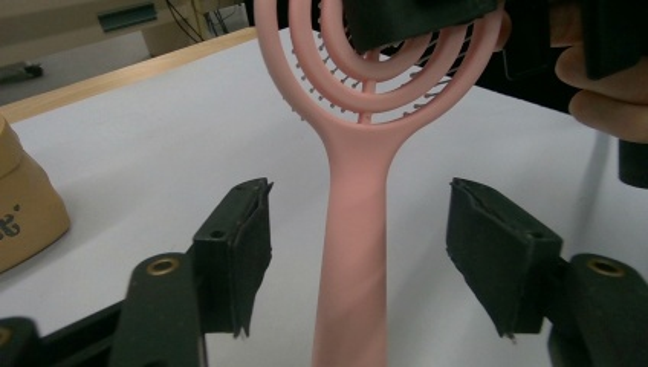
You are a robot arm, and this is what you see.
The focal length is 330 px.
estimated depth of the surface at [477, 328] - 0.183 metres.
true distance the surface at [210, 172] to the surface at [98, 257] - 0.099 metres.
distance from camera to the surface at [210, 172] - 0.275 metres.
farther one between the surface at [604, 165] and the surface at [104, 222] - The surface at [604, 165].
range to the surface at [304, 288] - 0.200 metres.
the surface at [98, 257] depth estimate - 0.213 metres.
